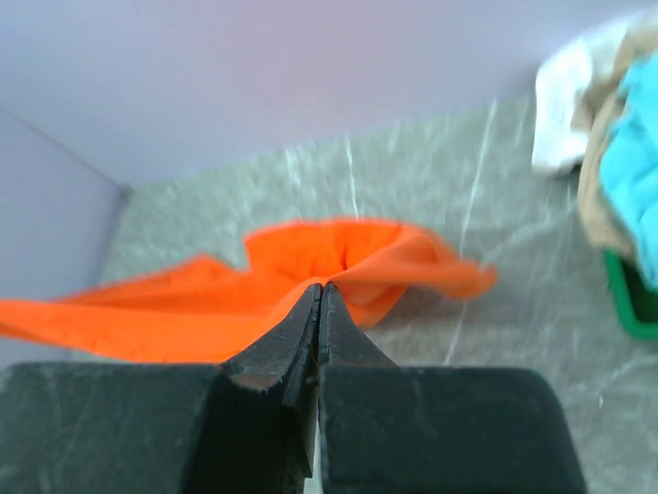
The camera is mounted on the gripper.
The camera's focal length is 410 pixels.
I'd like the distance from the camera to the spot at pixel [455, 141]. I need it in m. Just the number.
0.606

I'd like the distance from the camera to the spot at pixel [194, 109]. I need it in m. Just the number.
0.692

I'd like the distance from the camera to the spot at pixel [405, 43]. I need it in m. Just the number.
0.543

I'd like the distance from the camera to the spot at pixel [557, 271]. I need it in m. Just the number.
0.471

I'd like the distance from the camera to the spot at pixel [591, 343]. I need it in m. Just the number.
0.426

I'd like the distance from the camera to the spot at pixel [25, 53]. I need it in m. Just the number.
0.616

